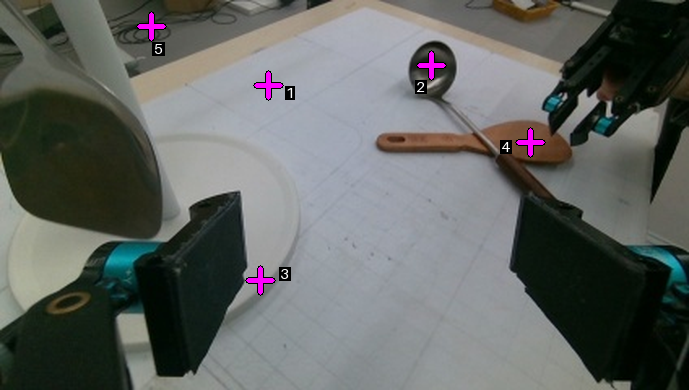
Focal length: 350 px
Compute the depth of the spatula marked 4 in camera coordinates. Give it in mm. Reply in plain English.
The camera sees the spatula marked 4 at a depth of 401 mm.

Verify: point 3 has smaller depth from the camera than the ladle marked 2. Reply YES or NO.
YES

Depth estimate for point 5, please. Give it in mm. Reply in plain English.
Seen from the camera, point 5 lies at a depth of 1912 mm.

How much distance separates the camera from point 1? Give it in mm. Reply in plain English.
Point 1 sits 445 mm from the camera.

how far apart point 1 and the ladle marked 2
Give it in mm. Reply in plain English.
From point 1 to the ladle marked 2 it is 206 mm.

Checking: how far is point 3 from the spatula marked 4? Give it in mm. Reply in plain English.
The actual distance between point 3 and the spatula marked 4 is close to 334 mm.

